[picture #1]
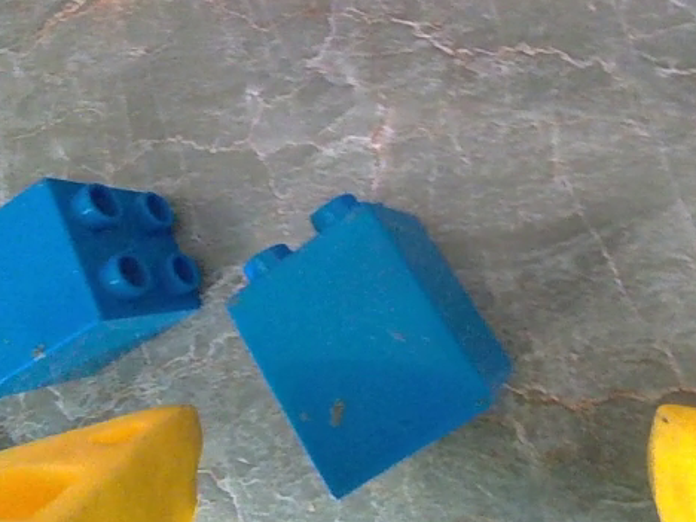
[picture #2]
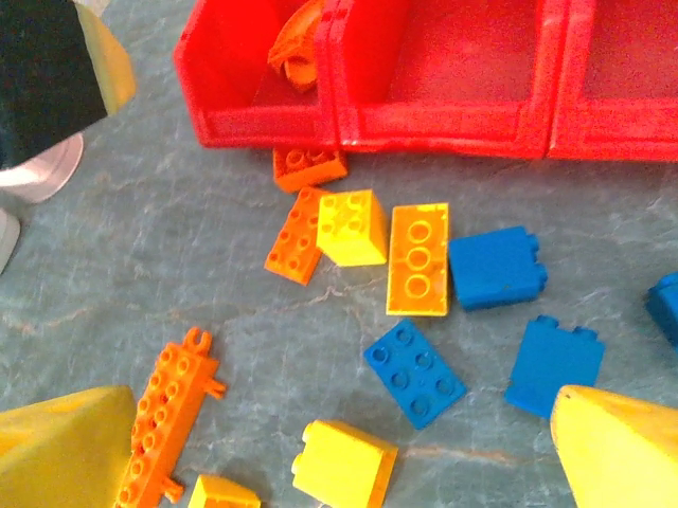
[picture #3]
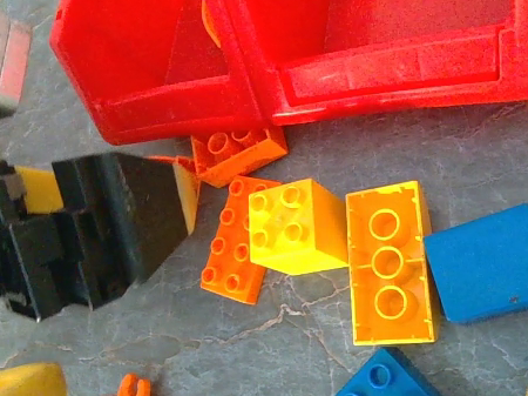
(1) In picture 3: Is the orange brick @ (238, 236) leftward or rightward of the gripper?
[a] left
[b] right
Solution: a
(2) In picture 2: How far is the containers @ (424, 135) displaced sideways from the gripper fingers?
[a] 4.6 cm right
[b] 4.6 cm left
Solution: a
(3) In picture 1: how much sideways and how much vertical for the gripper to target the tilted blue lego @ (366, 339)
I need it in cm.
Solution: 1.0 cm left and 1.3 cm up
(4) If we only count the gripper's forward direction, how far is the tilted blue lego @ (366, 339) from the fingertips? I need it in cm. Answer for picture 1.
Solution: 0.7 cm
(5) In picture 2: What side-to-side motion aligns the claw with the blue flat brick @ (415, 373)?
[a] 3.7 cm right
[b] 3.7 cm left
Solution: a
